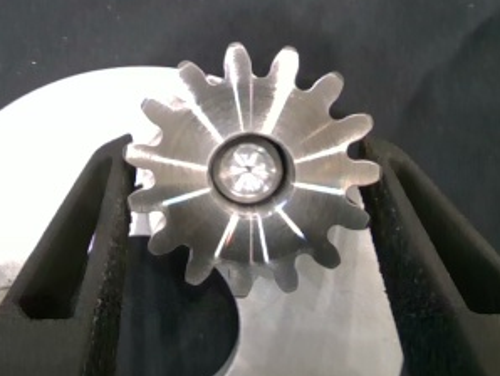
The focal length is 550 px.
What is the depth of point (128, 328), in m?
0.154
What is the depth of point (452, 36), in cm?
13.5
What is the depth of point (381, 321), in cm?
14.3
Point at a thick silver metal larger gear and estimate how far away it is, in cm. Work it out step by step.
Position in the image: (257, 173)
Endpoints: (239, 43), (264, 275)
Apparent span = sqrt((264 - 239)**2 + (275 - 43)**2) = 233 px
True span ~ 4.4 cm
Distance = focal length * true span / apparent span = 550 * 4.4 / 233 = 10.4 cm
